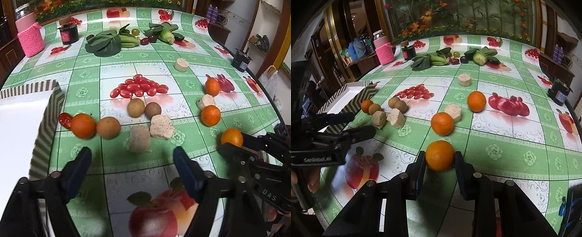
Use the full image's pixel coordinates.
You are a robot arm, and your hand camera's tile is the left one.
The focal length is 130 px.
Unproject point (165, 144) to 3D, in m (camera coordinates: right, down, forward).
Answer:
(0.025, 0.033, 0.157)

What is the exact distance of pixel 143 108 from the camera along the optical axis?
16.3 cm

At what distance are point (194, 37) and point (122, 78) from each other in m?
0.418

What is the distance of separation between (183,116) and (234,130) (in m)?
0.080

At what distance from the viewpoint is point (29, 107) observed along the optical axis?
0.502ft

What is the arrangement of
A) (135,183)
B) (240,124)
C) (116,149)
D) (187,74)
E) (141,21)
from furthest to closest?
1. (141,21)
2. (187,74)
3. (240,124)
4. (116,149)
5. (135,183)

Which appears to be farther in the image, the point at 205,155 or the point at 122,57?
the point at 122,57

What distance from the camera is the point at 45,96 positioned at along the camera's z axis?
0.533ft

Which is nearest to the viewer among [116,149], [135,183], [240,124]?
[135,183]

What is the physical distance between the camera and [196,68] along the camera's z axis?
0.886 ft

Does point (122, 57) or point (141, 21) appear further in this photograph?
point (141, 21)

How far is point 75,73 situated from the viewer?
0.212m

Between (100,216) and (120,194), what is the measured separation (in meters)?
0.035

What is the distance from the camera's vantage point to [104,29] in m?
0.365

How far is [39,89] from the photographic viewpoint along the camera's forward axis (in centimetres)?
14.9

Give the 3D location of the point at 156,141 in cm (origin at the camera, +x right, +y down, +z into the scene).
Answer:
(1.4, 2.8, 15.8)

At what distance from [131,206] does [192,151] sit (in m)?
0.100

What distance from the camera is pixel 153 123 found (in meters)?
0.152

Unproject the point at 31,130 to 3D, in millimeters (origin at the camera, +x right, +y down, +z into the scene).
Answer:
(-167, 20, 133)

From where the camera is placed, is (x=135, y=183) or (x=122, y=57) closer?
(x=135, y=183)

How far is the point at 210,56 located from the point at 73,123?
1.349 ft

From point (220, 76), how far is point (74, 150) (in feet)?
1.126

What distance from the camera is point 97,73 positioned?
0.216m
